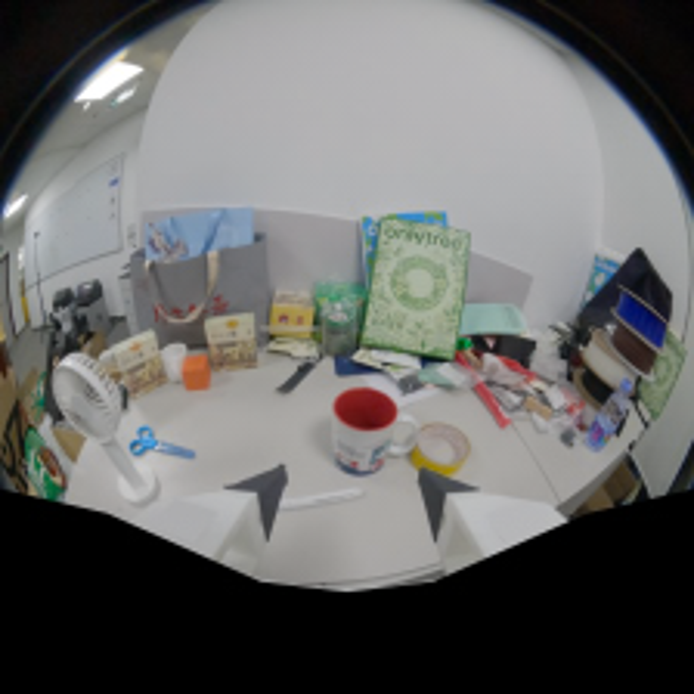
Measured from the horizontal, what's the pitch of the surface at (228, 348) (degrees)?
Approximately 88°.
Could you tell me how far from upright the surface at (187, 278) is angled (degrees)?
Approximately 7°.
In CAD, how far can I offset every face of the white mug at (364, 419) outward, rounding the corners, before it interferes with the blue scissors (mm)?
Approximately 205 mm.
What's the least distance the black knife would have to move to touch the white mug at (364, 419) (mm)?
Approximately 139 mm.
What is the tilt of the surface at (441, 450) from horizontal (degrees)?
Approximately 0°.
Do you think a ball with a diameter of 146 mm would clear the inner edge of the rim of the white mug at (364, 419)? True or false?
False.
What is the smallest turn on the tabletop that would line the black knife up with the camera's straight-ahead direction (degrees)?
Approximately 21°.
